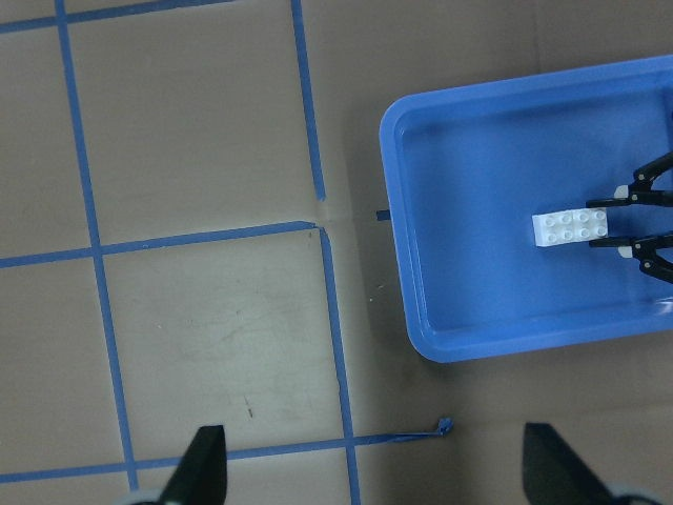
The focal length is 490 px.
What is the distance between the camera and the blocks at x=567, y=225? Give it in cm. 48.4 centimeters
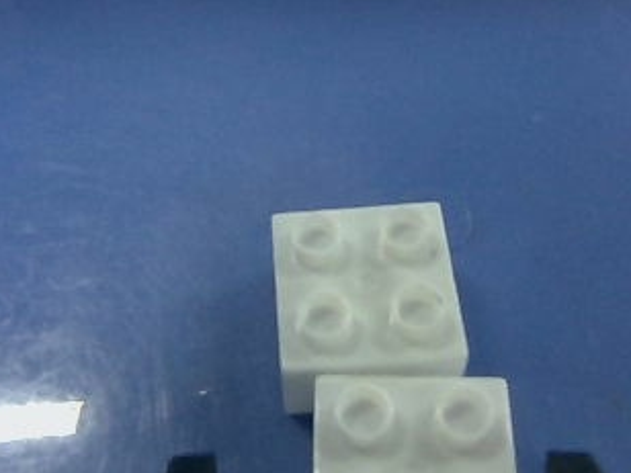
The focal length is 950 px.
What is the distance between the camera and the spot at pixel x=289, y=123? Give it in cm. 21.5 centimeters
